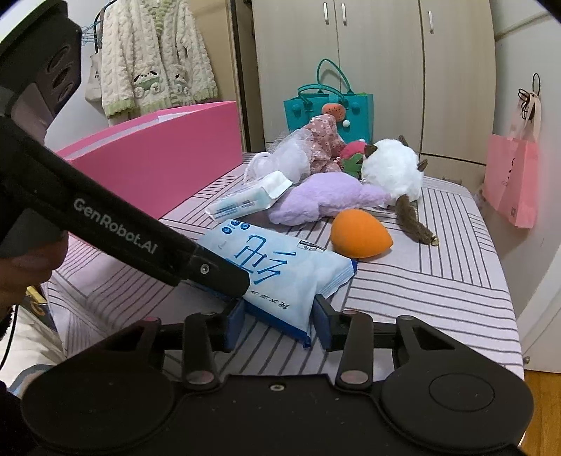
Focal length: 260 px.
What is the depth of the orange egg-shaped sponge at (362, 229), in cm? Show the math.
True size ≈ 3.7 cm
Edges: (362, 210), (362, 257)
Size in pixels = 257 - 210 = 47 px
Distance from the camera = focal length · true size / size in pixels = 260 · 3.7 / 47 = 20.5 cm
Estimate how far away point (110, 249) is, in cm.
7.2
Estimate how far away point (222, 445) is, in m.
0.039
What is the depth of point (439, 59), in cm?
67.4
